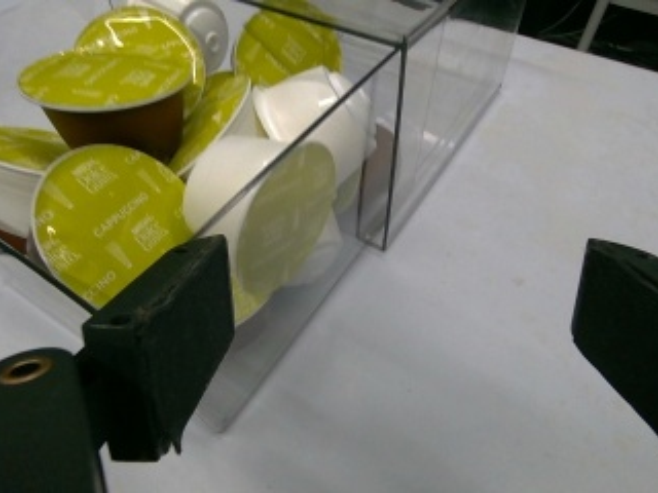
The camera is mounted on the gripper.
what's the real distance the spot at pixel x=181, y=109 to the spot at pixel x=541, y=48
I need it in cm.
33.3
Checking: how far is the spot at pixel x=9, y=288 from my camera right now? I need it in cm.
21.8
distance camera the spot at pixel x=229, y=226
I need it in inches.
4.7
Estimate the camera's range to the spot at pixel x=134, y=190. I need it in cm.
14.3
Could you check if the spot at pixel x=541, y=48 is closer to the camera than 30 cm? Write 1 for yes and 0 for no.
0
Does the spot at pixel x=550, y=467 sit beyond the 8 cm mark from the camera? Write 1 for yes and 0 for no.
1
